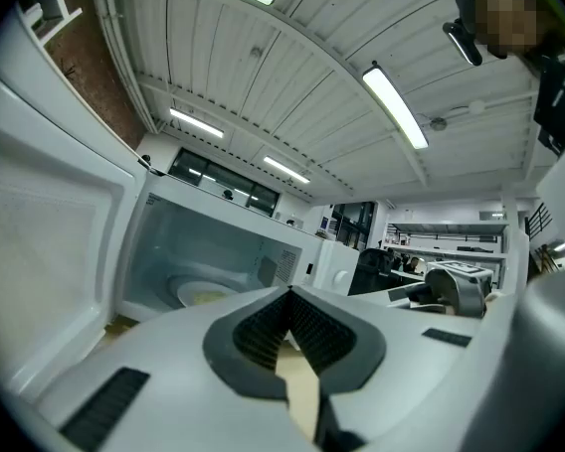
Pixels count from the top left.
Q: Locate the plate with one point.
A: [206, 295]
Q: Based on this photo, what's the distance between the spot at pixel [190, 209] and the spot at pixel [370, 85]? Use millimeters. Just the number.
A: 1781
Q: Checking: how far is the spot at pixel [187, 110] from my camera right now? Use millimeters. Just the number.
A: 2217
